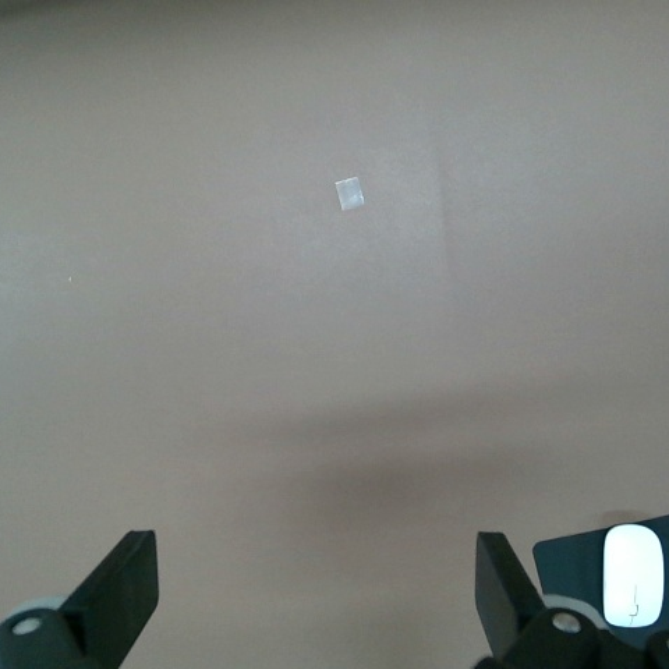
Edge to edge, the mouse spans 5.9 cm.
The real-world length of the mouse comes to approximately 10.5 cm.
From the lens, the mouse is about 54.4 cm away.
